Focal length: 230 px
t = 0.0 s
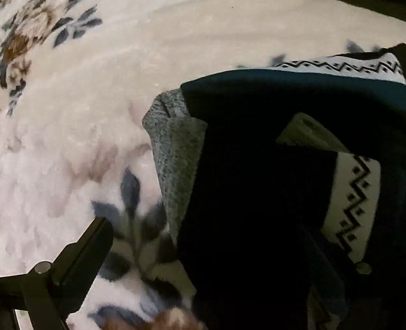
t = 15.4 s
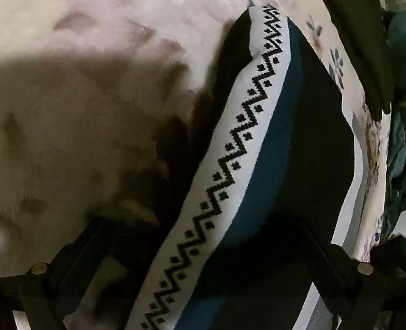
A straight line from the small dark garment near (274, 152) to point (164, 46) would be eight centimetres long.
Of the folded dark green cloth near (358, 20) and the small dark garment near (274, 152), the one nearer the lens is the small dark garment.
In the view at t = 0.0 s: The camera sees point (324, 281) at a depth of seven centimetres.
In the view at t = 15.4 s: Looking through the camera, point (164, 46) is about twelve centimetres away.
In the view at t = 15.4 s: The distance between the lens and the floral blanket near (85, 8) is nine centimetres.
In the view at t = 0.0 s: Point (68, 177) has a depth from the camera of fifteen centimetres.
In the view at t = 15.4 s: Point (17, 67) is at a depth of seven centimetres.
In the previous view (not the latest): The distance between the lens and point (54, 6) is twenty centimetres.
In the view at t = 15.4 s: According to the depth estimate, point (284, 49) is eleven centimetres from the camera.
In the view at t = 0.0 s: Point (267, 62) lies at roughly fourteen centimetres from the camera.
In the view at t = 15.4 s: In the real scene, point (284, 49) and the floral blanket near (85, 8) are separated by eleven centimetres, point to point.
